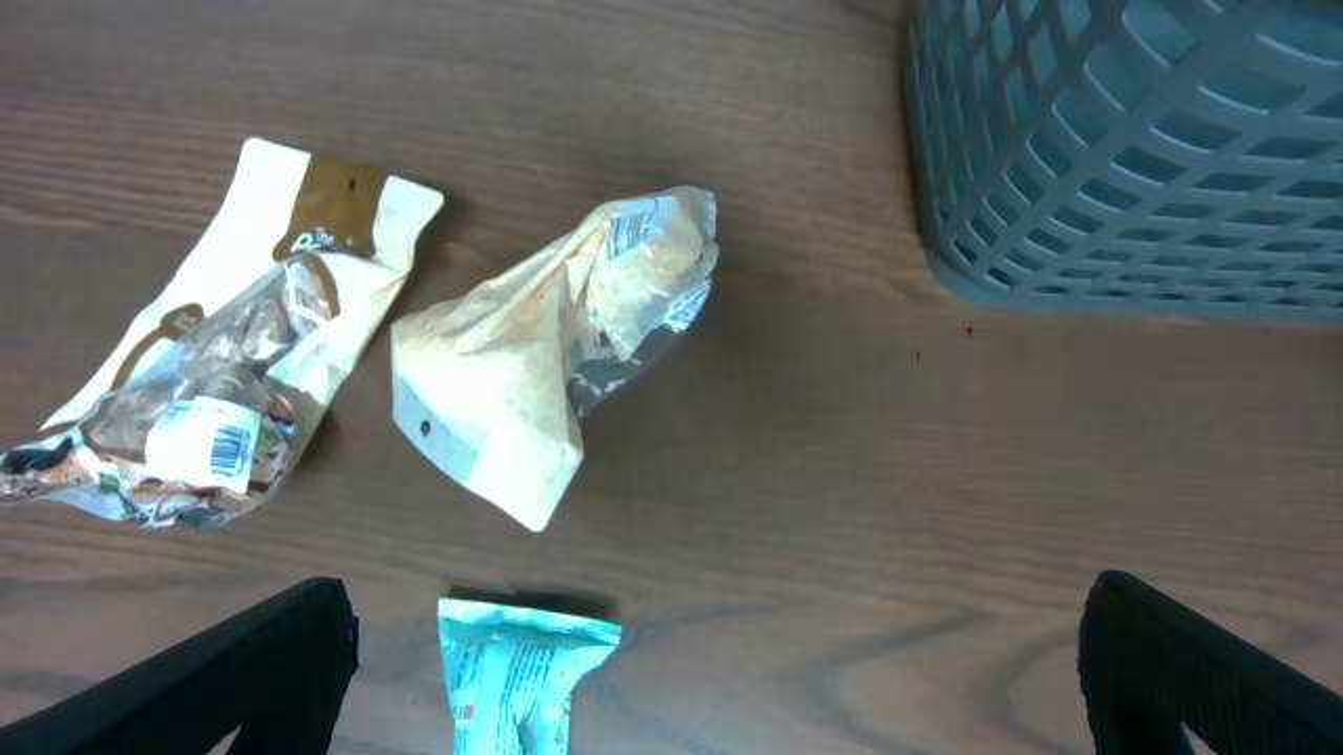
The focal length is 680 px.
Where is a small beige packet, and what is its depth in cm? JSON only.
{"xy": [515, 353], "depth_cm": 31.6}
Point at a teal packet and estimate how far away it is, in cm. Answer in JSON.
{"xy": [519, 651], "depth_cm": 29.2}
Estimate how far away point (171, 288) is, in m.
0.369
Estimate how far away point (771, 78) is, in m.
0.456
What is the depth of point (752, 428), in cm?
37.7
